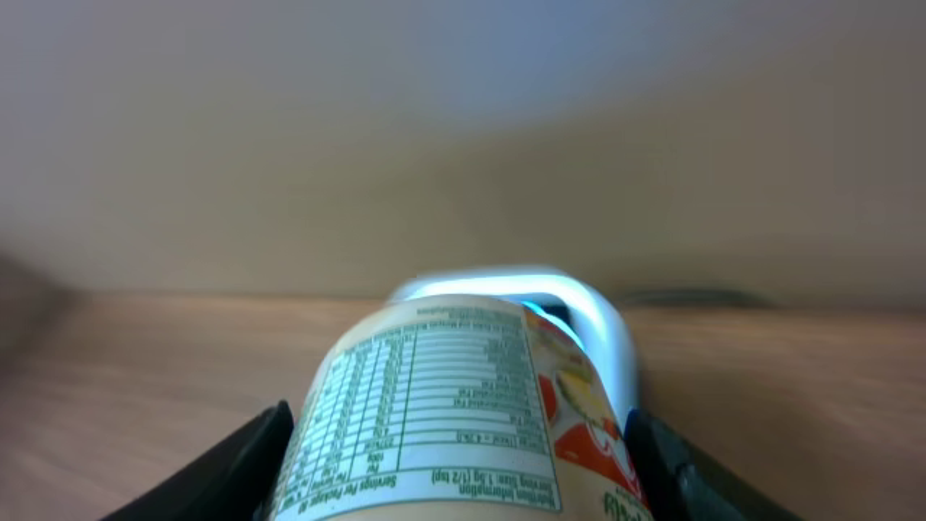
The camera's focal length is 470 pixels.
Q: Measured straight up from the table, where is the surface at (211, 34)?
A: 0.185 m
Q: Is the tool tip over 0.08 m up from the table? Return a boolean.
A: true
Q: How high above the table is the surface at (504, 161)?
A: 0.101 m
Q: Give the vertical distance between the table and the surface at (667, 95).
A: 0.116 m
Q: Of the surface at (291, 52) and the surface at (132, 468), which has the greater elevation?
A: the surface at (291, 52)
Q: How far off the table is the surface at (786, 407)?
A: 0.000 m
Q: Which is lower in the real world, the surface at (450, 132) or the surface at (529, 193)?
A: the surface at (529, 193)
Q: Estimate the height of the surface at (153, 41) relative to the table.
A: 0.192 m
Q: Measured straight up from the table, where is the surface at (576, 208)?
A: 0.070 m
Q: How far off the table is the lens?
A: 0.206 m
